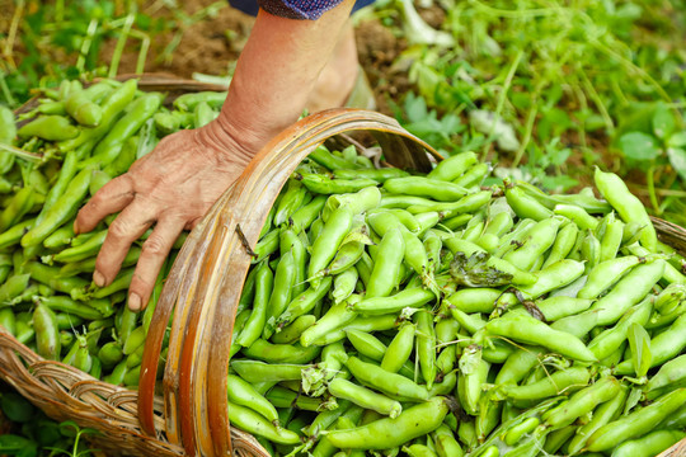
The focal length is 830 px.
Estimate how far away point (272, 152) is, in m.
0.69
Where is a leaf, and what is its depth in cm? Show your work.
Pixel: (477, 271)
Endpoints: (451, 264), (511, 281)
Size in the image = √((511 - 451)² + (281 - 264)²) = 62 px
True size ≈ 5.3 cm
Depth = focal length · true size / size in the image = 830 · 5.3 / 62 = 71.0 cm
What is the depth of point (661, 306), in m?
0.72
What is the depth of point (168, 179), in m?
0.79
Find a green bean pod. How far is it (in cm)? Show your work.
Pixel: (393, 428)
Endpoints: (334, 444), (447, 411)
Size in the image = √((447 - 334)² + (444 - 411)²) = 118 px
True size ≈ 9.6 cm
Depth = focal length · true size / size in the image = 830 · 9.6 / 118 = 67.5 cm
